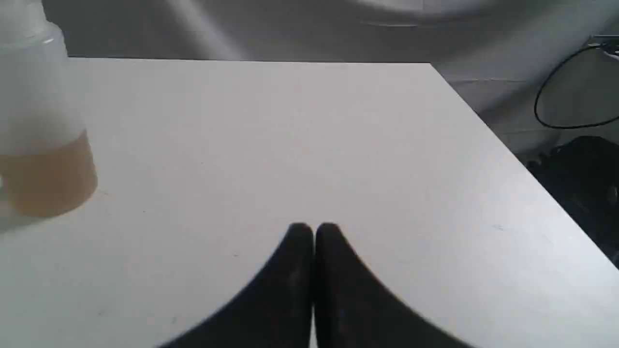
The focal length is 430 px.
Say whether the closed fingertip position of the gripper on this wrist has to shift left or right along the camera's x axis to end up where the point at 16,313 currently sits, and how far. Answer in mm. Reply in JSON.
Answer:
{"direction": "left", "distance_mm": 194}

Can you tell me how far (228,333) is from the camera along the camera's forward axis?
64 millimetres

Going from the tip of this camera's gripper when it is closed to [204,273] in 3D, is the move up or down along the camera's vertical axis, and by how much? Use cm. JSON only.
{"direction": "down", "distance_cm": 5.7}

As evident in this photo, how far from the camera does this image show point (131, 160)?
0.435 m

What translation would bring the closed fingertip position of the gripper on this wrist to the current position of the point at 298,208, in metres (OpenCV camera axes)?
(-0.013, 0.015, 0.285)

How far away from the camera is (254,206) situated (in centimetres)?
40.1

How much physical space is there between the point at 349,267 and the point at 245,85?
547 mm

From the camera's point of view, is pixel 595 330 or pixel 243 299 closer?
pixel 243 299

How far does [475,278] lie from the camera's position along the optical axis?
36.0cm

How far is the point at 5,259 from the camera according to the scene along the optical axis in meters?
0.317

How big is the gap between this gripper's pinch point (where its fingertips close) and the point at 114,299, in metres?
0.237

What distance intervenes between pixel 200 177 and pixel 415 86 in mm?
402

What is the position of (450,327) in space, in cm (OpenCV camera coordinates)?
(10.2, 12.0, 31.6)

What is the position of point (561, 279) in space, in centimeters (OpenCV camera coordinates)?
(21.5, 9.9, 37.2)

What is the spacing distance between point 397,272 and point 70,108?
296mm

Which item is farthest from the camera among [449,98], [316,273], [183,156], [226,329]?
[449,98]

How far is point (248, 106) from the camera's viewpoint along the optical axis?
56.1cm

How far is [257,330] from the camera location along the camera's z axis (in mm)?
66

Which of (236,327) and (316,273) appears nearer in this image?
(236,327)

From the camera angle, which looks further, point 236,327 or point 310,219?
point 310,219

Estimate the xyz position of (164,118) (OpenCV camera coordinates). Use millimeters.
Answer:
(-171, -53, 510)

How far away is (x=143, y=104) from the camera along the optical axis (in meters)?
0.532

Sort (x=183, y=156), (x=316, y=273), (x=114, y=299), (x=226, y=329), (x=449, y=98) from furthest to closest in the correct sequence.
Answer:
(x=449, y=98)
(x=183, y=156)
(x=114, y=299)
(x=316, y=273)
(x=226, y=329)

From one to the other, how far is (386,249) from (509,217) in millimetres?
149

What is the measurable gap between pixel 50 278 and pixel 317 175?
0.819ft

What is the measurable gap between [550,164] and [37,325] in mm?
1409

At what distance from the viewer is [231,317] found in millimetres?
70
